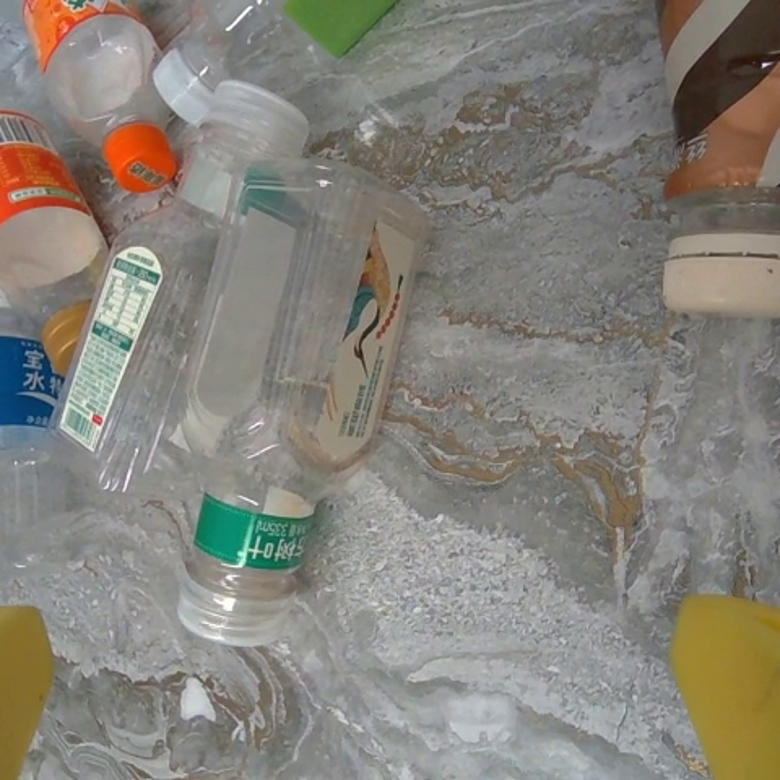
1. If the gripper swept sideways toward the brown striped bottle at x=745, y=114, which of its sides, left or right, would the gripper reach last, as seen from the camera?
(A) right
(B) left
(A)
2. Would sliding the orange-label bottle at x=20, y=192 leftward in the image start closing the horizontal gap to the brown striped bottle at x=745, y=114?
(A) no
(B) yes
(A)
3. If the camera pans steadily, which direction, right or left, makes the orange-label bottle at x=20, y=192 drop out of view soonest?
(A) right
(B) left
(A)
